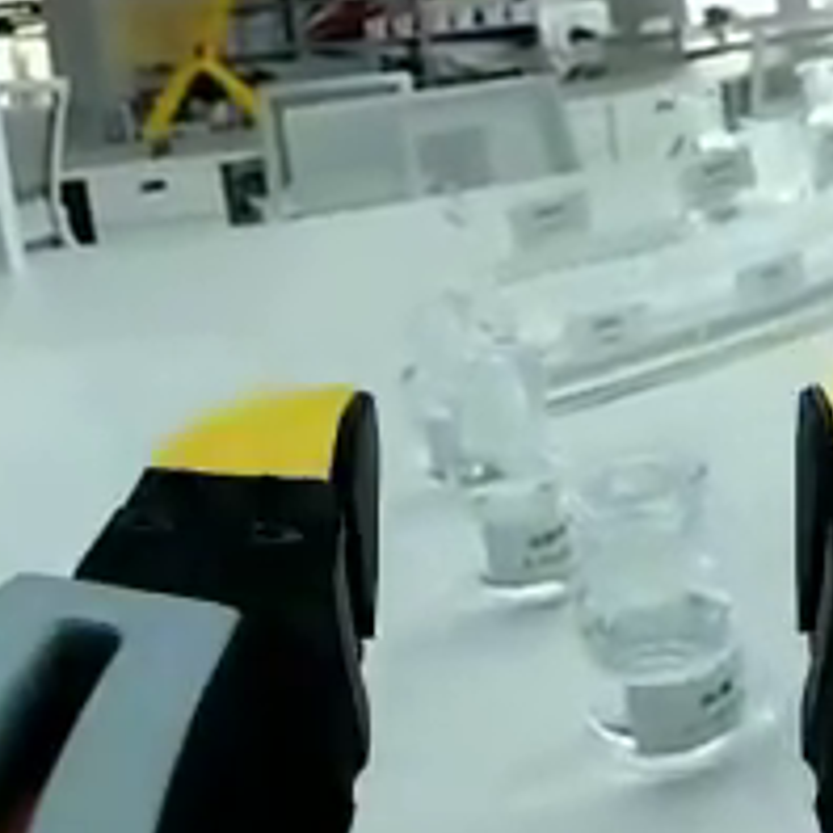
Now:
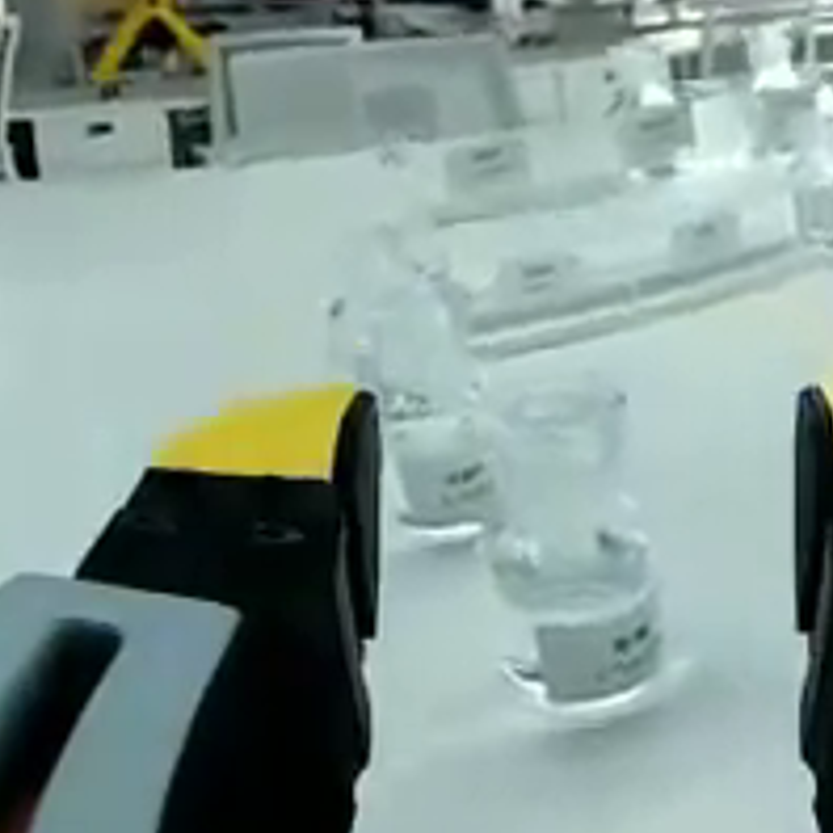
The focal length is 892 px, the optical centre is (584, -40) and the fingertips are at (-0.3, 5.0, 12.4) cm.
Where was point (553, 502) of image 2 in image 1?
[638, 571]
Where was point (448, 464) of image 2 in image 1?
[528, 528]
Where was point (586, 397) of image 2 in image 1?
[669, 469]
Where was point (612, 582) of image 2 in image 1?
[694, 641]
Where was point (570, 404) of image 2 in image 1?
[654, 476]
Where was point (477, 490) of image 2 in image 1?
[558, 553]
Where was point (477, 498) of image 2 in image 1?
[558, 561]
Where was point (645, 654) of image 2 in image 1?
[730, 706]
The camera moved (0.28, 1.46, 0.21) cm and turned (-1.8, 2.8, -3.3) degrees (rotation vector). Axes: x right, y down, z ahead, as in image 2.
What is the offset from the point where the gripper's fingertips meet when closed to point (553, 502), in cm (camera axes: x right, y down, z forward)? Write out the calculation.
In image 1: (638, 571)
Lens distortion: too large to triangulate
Depth ≈ 18.1 cm
Right of the camera ≈ -0.7 cm
Down from the camera ≈ 12.7 cm
From the fingertips = (right, down, depth) - fingertips = (-0.7, 12.7, 18.1) - (-0.3, 5.0, 12.4) = (-0.4, 7.7, 5.7) cm
Between the fingers? no
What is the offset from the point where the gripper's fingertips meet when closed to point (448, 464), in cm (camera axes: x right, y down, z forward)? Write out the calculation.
In image 1: (528, 528)
Lens distortion: too large to triangulate
Depth ≈ 26.1 cm
Right of the camera ≈ -4.5 cm
Down from the camera ≈ 16.9 cm
From the fingertips = (right, down, depth) - fingertips = (-4.5, 16.9, 26.1) - (-0.3, 5.0, 12.4) = (-4.2, 11.9, 13.7) cm
Between the fingers? no
